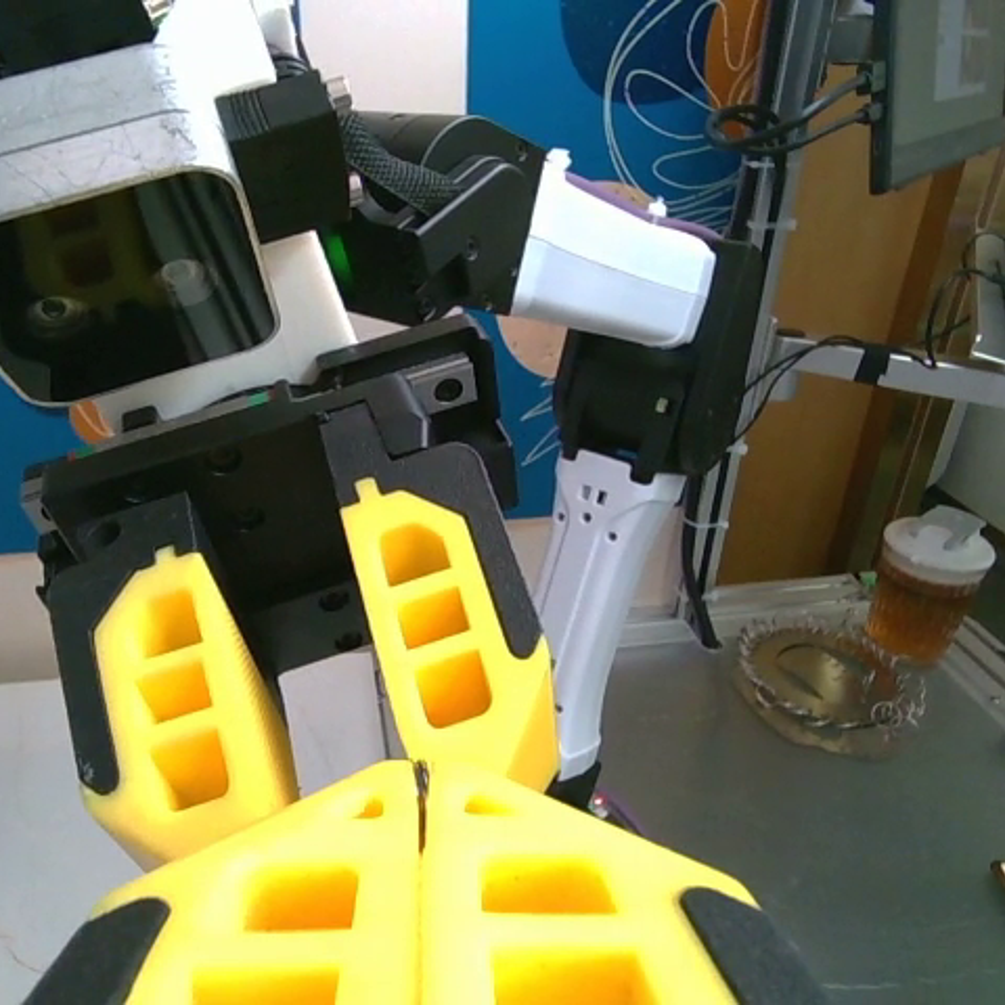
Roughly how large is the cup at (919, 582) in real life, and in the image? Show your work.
Physical size ≈ 14.8 cm
Edges: (885, 648), (957, 510)
Apparent size = sqrt((957 - 885)^2 + (648 - 510)^2) = 156 px
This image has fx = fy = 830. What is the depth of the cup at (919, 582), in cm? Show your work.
Distance from the camera = focal length * physical size / apparent size = 830 * 14.8 / 156 = 78.7 cm
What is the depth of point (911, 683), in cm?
76.5
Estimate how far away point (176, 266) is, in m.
0.119
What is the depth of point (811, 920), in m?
0.572
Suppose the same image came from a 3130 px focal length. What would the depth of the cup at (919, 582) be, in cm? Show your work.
Distance from the camera = focal length * physical size / apparent size = 3130 * 14.8 / 156 = 296.9 cm
